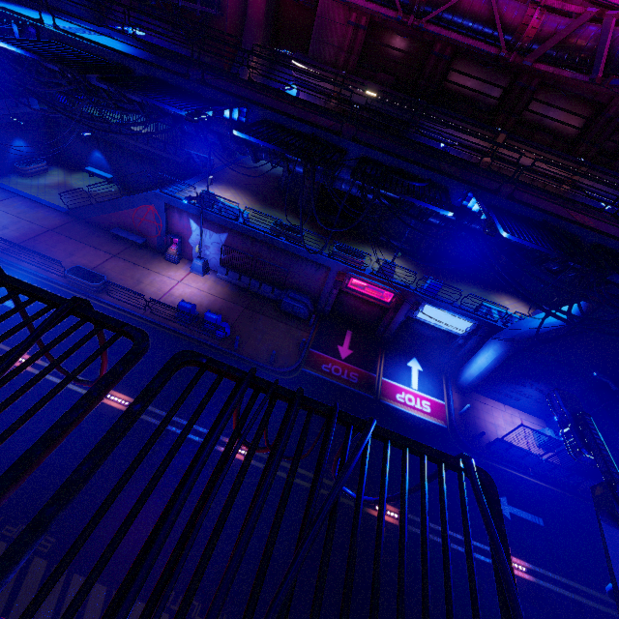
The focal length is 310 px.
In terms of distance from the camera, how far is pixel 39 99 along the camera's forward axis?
13758 millimetres

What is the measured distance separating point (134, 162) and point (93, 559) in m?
27.8

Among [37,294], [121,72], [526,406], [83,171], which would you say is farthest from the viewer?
[83,171]

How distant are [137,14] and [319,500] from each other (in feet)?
97.4

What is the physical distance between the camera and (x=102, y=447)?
6.59 ft

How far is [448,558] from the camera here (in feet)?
6.89

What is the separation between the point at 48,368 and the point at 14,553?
119cm

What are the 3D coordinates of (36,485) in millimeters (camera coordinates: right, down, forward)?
(-10380, 6669, 11758)

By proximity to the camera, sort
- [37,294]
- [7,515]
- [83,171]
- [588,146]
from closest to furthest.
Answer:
[37,294]
[7,515]
[588,146]
[83,171]

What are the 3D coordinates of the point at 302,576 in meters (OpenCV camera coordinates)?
(-0.28, 10.25, 11.87)

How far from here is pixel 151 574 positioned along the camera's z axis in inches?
426

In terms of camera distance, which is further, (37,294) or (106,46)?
(106,46)

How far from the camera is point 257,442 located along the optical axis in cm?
233

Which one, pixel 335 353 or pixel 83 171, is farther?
pixel 83 171

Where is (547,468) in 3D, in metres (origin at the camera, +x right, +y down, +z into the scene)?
(13.54, 9.04, 17.58)

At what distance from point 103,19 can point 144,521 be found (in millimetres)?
25103

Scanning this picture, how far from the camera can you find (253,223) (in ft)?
70.6

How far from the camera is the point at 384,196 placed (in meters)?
12.2

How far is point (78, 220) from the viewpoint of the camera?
23.6 m

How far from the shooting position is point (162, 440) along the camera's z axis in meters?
14.1

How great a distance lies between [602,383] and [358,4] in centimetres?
2431

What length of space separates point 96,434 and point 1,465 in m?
3.05
